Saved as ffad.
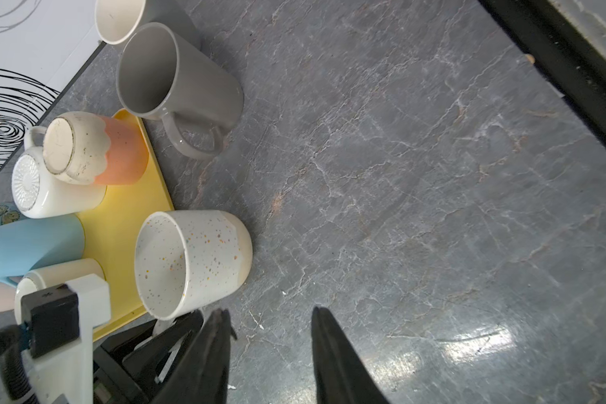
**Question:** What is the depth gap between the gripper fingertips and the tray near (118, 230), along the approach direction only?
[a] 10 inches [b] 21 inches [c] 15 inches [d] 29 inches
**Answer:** a

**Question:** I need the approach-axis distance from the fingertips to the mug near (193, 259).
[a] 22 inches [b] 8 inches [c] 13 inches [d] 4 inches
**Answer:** d

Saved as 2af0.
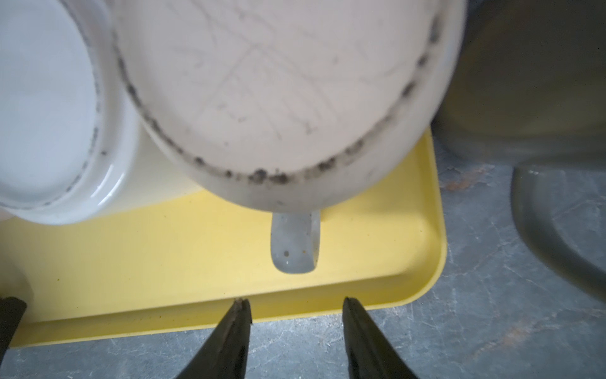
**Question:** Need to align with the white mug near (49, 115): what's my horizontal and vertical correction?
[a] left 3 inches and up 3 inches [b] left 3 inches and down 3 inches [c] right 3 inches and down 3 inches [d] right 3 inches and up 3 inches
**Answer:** a

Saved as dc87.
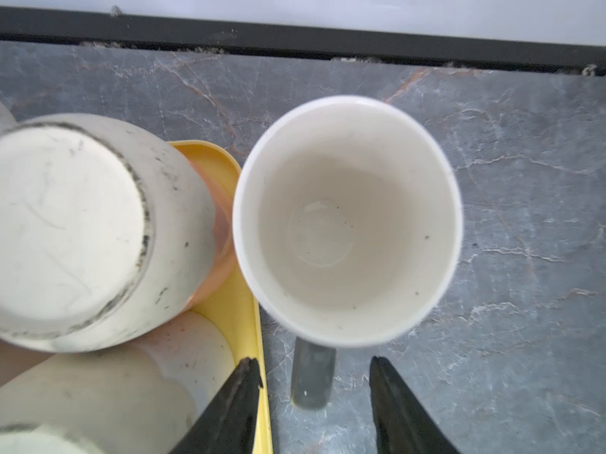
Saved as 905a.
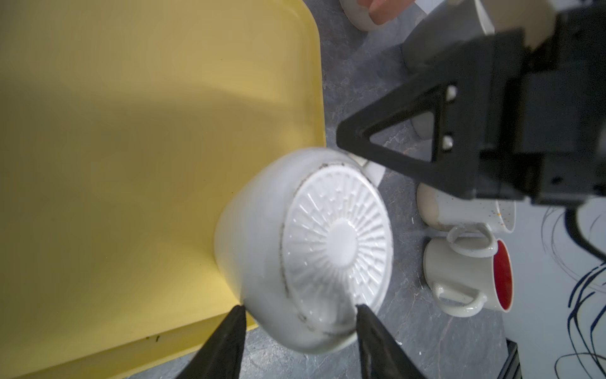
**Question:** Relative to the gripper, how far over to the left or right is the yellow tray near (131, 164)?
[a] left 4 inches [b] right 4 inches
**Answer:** a

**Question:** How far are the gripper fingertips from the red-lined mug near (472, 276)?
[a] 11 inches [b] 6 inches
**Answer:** a

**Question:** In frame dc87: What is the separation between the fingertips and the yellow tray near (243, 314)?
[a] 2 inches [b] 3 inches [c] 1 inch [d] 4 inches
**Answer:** d

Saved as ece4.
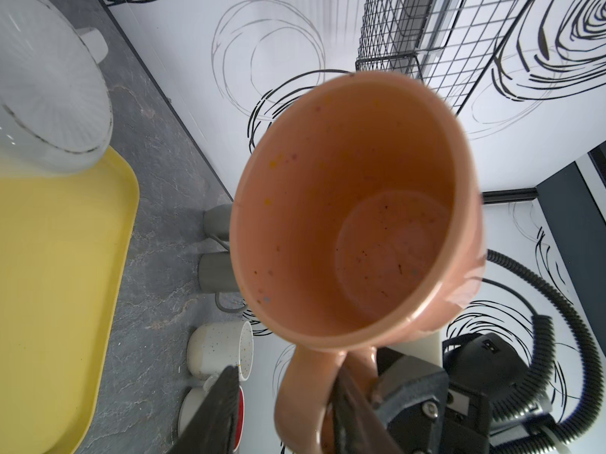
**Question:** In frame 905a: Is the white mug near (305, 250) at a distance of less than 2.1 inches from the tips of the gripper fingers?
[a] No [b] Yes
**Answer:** b

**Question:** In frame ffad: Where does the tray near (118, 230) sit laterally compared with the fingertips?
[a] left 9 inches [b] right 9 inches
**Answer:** a

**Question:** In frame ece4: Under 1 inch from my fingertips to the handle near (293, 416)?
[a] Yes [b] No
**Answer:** a

